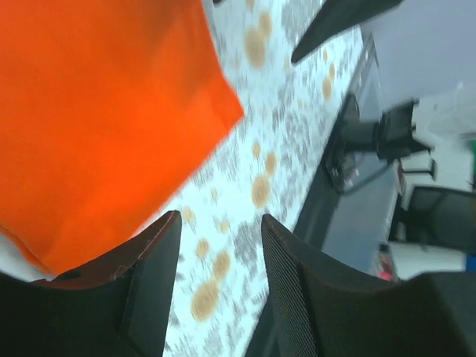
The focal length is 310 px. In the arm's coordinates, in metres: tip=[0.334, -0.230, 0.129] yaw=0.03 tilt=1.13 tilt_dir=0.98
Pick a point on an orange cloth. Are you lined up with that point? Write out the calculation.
Orange cloth: at (106, 100)
Spot straight below the gripper: (113, 203)
Offset right in the picture ≈ -0.005 m
Offset up in the picture ≈ 0.068 m
Picture right, in the arm's axes = (cos(yaw), sin(yaw)) = (cos(0.03), sin(0.03)) = (1.000, 0.030)
Picture up, in the arm's axes = (-sin(yaw), cos(yaw)) = (-0.030, 1.000)
Move = offset right × picture right + offset up × picture up = -0.005 × (1.000, 0.030) + 0.068 × (-0.030, 1.000) = (-0.007, 0.068) m
Goal = tip + move = (0.334, -0.230) + (-0.007, 0.068) = (0.327, -0.162) m
Length of the move = √((-0.007)² + 0.068²) = 0.068 m
Lined up (within 0.02 m)? 0.068 ≥ 0.02, so no
